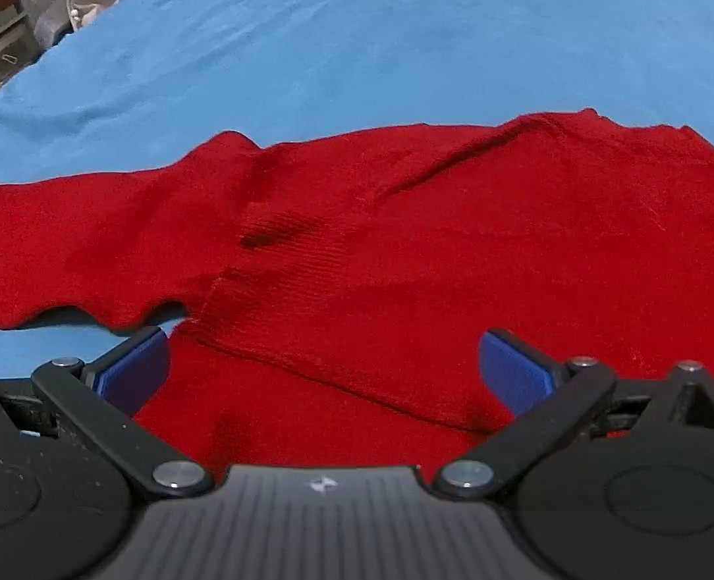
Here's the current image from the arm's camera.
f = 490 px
Along the camera's viewing axis, the surface at (x=141, y=527) is 50 millimeters out.
As far as I can tell, the surface at (x=125, y=292) is 228 millimeters from the camera.
The depth of the surface at (x=209, y=322) is 216 millimeters.
The distance between the camera and the surface at (x=319, y=133) comes out to 304 millimeters.
Ranking the surface at (x=583, y=409) and the surface at (x=643, y=262) by depth, the farther comes out as the surface at (x=643, y=262).
